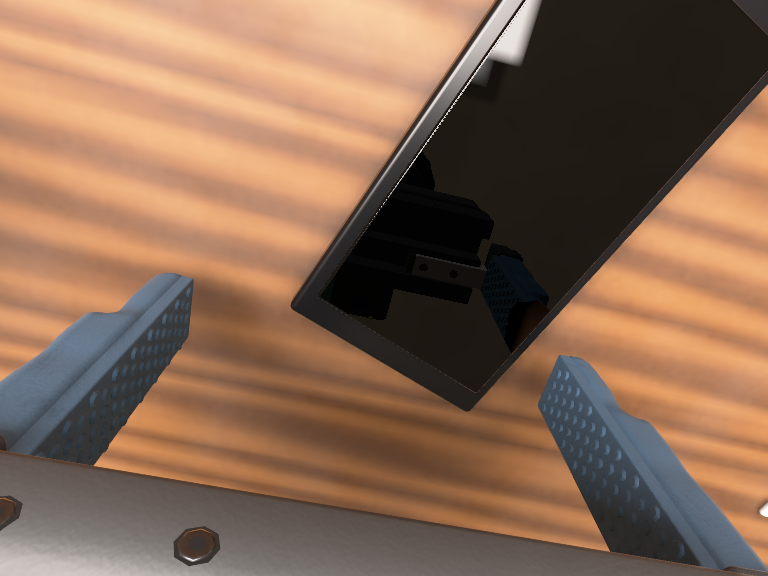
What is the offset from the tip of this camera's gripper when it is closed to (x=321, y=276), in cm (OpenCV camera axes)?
(-1.7, -2.1, 0.4)

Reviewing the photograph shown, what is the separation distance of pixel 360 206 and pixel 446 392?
7.2cm

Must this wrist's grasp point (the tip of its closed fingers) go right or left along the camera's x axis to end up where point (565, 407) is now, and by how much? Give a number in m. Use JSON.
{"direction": "right", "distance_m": 0.055}

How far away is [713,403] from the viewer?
0.19 metres

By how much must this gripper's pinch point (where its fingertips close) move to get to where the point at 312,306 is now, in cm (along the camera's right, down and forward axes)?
(-2.1, -1.2, 0.8)

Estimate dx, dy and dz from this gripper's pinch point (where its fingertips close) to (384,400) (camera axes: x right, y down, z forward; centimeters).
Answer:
(0.3, 2.4, 3.2)

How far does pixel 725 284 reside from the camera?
0.17 meters

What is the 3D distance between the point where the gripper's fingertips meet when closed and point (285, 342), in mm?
39

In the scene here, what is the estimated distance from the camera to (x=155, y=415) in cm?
18.5

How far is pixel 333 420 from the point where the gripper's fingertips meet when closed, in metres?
0.05

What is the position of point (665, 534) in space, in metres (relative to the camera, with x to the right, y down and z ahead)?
(0.054, 0.048, 0.096)

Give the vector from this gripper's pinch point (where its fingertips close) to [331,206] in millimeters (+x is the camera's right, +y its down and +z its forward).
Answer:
(-14, -43, 4)

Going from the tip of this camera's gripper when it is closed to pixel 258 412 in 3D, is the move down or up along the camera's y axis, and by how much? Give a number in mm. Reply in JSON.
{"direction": "down", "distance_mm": 29}

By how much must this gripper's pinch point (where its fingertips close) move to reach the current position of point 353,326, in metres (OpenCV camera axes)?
(-0.008, -0.005, 0.011)

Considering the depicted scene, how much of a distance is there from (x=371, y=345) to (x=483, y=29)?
9.9 centimetres

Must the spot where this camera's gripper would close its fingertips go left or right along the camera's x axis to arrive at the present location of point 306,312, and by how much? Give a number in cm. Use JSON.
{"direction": "left", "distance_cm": 2.3}

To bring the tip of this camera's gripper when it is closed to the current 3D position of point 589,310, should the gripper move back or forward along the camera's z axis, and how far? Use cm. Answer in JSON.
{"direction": "forward", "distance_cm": 1.9}

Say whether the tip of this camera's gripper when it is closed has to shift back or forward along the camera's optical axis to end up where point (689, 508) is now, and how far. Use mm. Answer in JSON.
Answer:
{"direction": "back", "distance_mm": 54}

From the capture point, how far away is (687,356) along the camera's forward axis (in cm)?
17.9
